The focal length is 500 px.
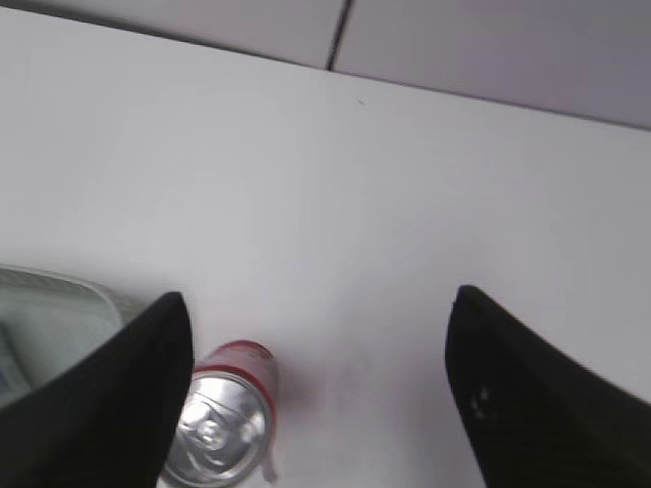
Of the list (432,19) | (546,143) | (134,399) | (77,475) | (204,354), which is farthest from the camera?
(546,143)

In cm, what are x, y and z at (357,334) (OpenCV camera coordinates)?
(2.3, 6.7, 37.4)

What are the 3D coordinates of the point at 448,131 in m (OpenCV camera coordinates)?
(0.098, -0.090, 0.399)

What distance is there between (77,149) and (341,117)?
0.650ft

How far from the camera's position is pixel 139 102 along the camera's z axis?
378mm

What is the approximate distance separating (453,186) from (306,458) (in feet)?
0.752

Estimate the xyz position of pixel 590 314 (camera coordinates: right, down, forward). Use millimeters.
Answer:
(204, 54, 392)

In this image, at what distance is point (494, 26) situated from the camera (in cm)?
32.3

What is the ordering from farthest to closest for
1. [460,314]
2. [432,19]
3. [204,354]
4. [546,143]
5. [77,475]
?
[546,143] → [204,354] → [432,19] → [460,314] → [77,475]

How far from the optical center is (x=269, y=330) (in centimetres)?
36.9

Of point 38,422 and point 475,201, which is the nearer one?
point 38,422

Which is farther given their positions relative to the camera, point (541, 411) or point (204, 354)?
point (204, 354)

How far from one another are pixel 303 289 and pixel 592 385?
0.299 meters

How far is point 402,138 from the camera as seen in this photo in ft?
1.294

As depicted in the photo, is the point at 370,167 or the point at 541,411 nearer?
the point at 541,411

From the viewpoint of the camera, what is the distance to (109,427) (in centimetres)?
7.8

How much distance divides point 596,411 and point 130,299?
340 millimetres

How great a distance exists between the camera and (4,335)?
1.161 ft

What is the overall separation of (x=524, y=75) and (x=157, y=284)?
0.308 m

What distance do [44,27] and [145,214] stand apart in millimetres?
163

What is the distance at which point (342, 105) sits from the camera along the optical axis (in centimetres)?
39.3

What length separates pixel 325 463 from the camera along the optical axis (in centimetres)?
36.3

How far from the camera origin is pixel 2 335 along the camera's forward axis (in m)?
0.354
